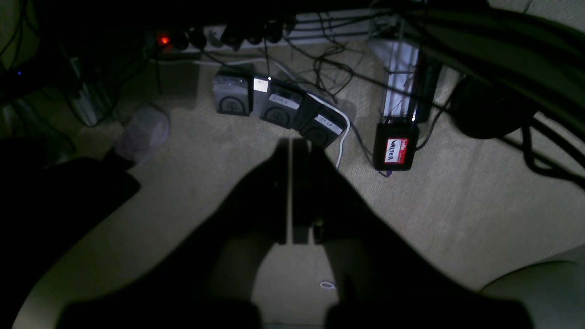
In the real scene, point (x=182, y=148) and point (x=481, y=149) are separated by 90 cm, point to point.
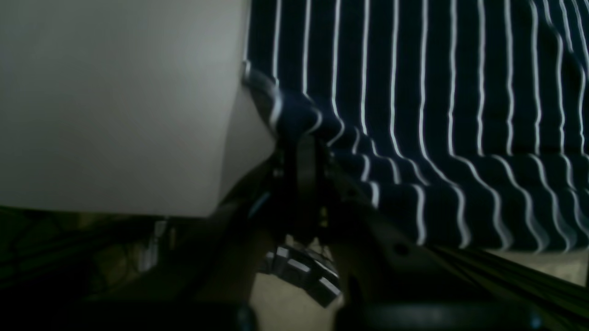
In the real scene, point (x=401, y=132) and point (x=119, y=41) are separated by 26 cm, point to point.
